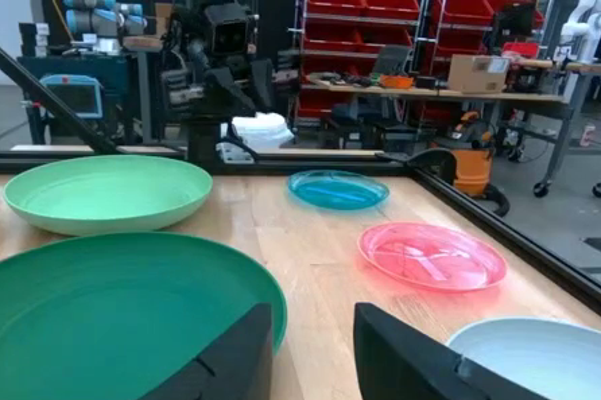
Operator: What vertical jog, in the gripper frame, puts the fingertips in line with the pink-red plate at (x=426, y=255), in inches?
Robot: 5.2 in down.
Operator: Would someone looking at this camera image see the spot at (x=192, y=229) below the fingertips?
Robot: No.
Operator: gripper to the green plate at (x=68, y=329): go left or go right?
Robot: Left.
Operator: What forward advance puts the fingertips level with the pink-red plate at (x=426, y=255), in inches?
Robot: 14.5 in.
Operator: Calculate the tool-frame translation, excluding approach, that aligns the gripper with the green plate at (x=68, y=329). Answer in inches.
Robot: 6.6 in left / 5.0 in down.
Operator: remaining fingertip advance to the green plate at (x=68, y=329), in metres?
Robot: 0.199 m.
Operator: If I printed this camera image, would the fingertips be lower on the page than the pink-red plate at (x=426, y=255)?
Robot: Yes.
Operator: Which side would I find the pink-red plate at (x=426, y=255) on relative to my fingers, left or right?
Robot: Right.
